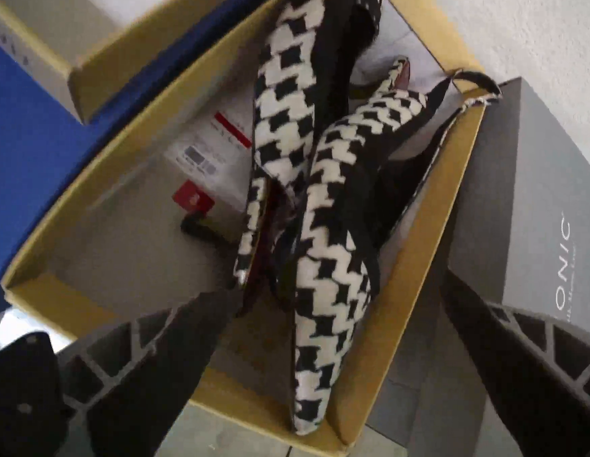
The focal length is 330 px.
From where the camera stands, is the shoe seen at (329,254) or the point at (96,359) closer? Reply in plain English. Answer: The point at (96,359) is closer.
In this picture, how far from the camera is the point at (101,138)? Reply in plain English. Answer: Its depth is about 4.2 inches.
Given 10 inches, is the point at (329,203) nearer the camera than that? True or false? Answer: True
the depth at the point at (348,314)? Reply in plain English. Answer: About 5.4 inches.
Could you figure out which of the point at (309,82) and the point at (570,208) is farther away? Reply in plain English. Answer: I think the point at (570,208).
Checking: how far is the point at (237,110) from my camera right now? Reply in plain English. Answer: It's about 8.7 inches away.
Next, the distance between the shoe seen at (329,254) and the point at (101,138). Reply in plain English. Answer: Best guess: 3.6 inches.
